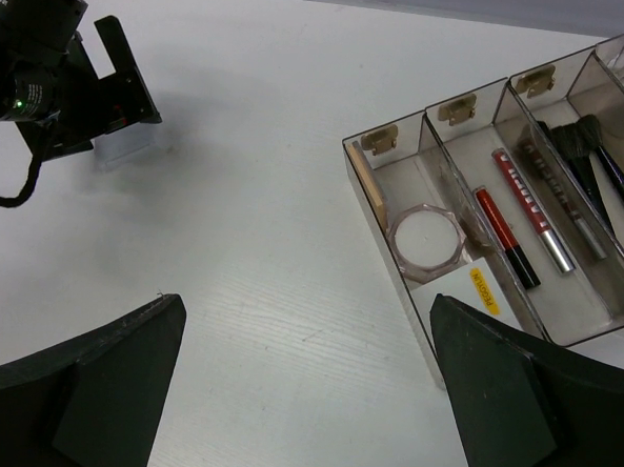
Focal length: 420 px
Shifting the red pencil located at [507, 238] which way, left or right in the camera view, would widen the horizontal gap between it and the wooden pencil located at [365, 179]? -> right
If I put my fingers on the right side of the red-and-silver tube located at [535, 210], from the camera's view, are they between the red-and-silver tube located at [535, 210] and the round compact located at [426, 239]? -> no
For a person standing where the camera is and facing the same way, which hand, left or right, is farther from the round compact located at [426, 239]? -> left
Suppose the camera faces due south. Is the red-and-silver tube located at [535, 210] on the east or west side of the wooden pencil located at [365, 179]? -> west
